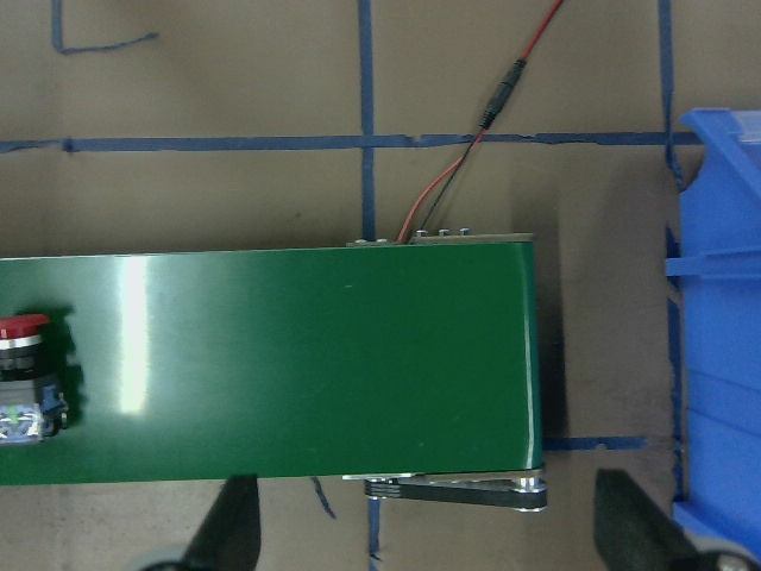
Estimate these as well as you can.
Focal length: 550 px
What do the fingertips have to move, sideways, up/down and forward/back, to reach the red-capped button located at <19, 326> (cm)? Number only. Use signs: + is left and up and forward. (24.0, 1.1, 18.6)
